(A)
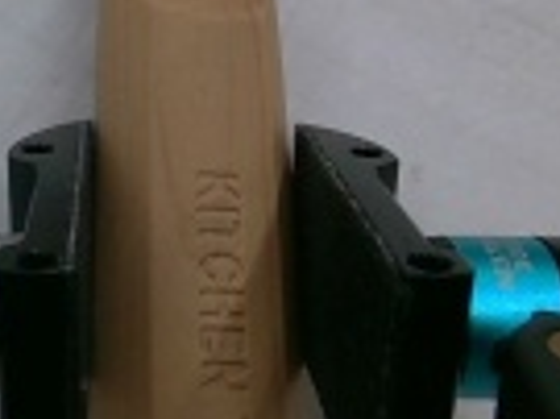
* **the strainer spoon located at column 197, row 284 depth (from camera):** 0.08 m
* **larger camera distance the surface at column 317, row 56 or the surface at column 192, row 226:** the surface at column 317, row 56
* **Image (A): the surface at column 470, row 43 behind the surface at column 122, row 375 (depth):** 0.05 m
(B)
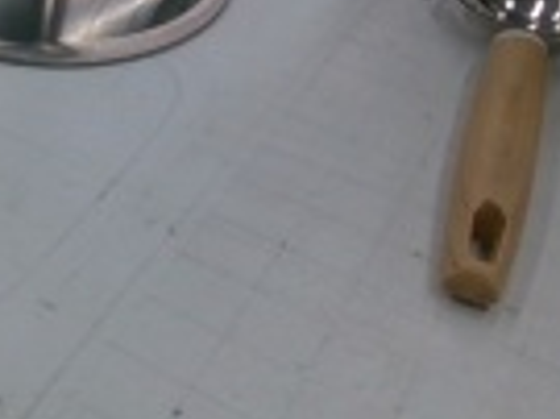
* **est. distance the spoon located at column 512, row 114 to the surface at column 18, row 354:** 0.18 m
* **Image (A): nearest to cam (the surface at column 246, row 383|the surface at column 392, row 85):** the surface at column 246, row 383
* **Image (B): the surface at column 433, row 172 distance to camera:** 0.31 m
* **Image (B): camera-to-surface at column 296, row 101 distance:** 0.33 m
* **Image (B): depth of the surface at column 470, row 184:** 0.29 m
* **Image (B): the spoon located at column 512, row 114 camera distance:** 0.31 m
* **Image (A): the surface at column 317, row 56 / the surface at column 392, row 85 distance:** 0.01 m
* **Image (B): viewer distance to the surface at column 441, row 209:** 0.30 m
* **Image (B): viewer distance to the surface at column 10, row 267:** 0.25 m
